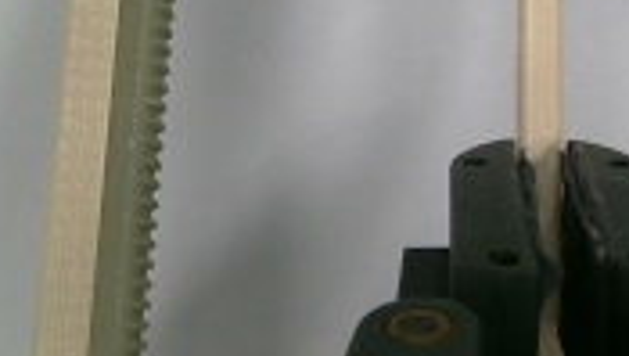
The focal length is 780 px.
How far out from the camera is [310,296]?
13.3 cm

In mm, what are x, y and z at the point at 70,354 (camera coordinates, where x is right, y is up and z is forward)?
(-26, -19, 92)

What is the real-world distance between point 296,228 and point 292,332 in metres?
0.017

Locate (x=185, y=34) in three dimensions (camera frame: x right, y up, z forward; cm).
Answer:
(-2.0, 2.3, 13.7)

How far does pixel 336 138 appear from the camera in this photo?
0.136 meters

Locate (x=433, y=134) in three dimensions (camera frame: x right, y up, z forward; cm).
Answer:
(2.1, 0.8, 13.6)

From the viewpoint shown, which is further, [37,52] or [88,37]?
[37,52]

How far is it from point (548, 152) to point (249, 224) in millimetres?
55

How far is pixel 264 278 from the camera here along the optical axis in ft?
0.438

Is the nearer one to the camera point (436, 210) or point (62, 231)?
point (62, 231)

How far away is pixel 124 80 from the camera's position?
9.7cm

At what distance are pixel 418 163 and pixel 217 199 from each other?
34 millimetres

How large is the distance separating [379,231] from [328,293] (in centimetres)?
1.3

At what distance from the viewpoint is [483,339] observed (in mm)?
77

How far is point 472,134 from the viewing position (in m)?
0.137

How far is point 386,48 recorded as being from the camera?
5.41 inches

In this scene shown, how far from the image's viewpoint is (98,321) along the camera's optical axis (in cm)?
9.3

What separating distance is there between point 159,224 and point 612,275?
8.0 centimetres

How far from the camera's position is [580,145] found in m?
0.097

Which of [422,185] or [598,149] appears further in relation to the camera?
[422,185]
